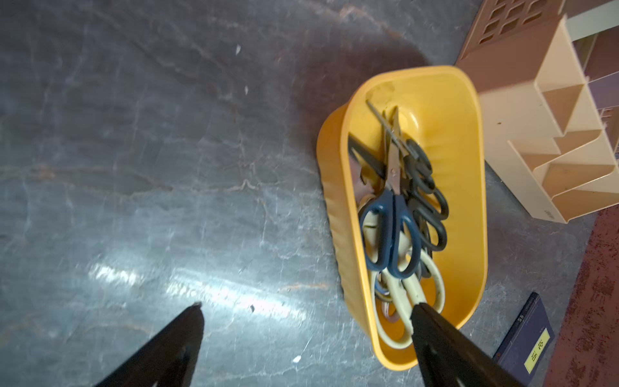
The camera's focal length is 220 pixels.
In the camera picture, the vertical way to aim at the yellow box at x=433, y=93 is up.
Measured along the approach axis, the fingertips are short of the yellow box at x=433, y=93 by 0.169 m.
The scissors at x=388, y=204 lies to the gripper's right.
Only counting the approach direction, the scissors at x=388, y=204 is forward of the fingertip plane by 0.106 m.
